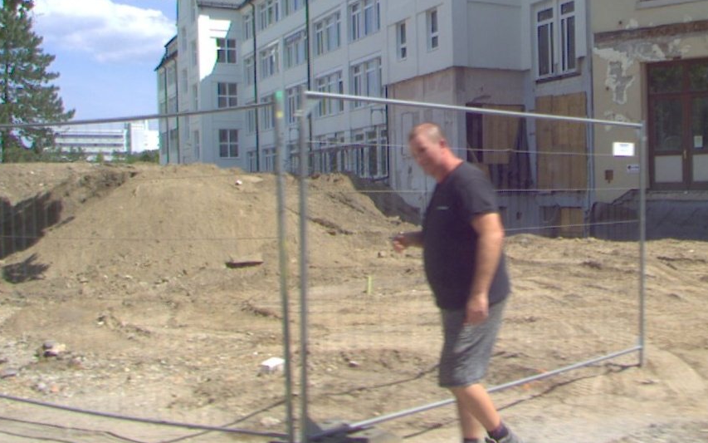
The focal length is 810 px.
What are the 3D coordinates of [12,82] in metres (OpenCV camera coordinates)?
(-28.01, -11.25, 73.11)

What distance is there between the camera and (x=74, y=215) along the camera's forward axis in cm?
1745

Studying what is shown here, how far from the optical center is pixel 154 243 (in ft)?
48.2

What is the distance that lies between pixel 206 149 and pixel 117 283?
63.8 meters

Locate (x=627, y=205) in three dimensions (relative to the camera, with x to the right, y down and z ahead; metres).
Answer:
(7.85, -0.42, 22.55)

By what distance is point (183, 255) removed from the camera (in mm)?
14510

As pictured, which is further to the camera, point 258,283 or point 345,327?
point 258,283

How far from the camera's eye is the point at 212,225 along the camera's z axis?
15202 mm

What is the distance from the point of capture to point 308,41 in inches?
2451

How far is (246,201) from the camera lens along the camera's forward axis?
16518 mm

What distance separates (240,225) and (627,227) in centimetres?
1199

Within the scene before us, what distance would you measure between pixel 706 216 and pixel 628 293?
12291mm

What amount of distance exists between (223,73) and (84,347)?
6950cm

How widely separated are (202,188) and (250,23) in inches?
2419

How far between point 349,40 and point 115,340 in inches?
1834

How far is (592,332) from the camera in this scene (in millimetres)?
8058

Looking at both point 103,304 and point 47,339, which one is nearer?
point 47,339

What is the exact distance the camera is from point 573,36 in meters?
36.4

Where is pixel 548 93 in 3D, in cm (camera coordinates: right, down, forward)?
(833, -525, 3394)

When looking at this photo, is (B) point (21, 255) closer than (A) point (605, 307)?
No

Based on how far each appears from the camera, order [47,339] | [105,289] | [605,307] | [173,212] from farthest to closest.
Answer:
[173,212] → [105,289] → [605,307] → [47,339]

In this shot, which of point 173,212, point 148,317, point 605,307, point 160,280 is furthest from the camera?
point 173,212

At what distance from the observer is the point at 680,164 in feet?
71.4
